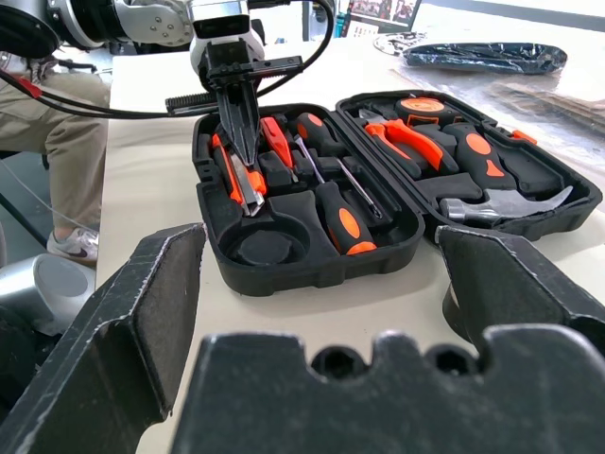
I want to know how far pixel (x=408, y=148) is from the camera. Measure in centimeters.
35.3
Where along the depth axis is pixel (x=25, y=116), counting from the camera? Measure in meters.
1.106
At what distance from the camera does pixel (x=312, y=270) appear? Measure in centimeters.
22.2
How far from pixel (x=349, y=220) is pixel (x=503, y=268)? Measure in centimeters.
18.4
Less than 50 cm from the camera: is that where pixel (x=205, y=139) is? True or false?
True
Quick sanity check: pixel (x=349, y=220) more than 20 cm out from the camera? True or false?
True
